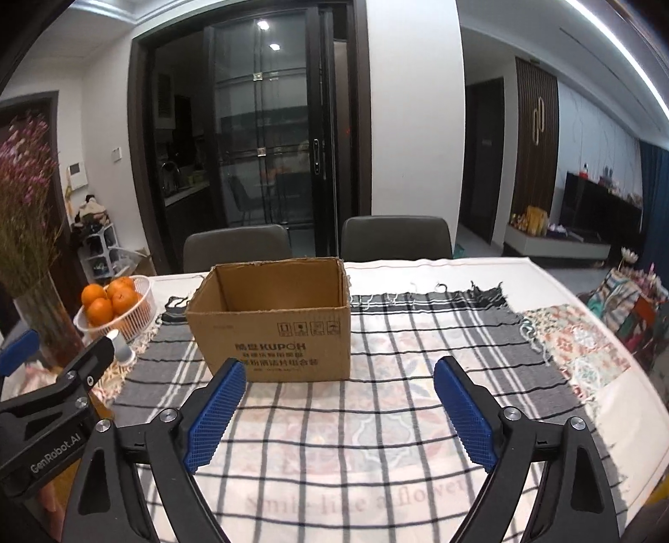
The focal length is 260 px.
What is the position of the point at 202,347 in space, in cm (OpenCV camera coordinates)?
(-20.0, 11.2, 34.9)

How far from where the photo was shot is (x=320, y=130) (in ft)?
4.608

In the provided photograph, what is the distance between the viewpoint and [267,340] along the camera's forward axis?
342mm

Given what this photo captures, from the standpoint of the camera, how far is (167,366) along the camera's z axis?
41.3cm

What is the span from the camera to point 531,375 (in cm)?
35.1

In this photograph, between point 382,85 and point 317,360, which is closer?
point 317,360

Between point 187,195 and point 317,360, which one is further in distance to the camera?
point 187,195

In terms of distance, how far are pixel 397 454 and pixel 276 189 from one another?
1.572m

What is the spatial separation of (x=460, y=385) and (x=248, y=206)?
1.718 metres

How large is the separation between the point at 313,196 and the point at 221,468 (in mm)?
1520

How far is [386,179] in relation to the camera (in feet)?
4.752

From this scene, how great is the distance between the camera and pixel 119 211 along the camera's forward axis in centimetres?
139.9

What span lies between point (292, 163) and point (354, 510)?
5.337ft

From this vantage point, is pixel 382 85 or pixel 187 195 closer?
pixel 382 85

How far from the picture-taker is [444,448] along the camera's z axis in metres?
0.271

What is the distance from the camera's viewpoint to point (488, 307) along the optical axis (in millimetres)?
538

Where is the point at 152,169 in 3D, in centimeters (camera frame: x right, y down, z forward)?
(-129.4, -75.0, 143.7)

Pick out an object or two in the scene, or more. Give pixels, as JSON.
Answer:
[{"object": "patterned mat", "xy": [585, 340]}]
